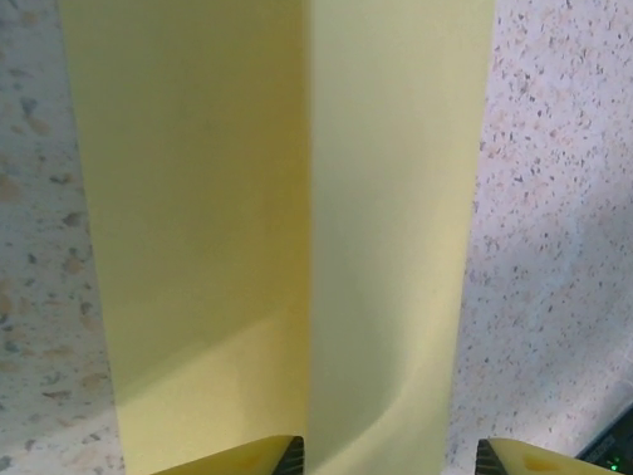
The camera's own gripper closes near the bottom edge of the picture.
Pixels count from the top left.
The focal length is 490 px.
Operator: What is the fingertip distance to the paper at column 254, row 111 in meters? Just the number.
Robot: 0.072
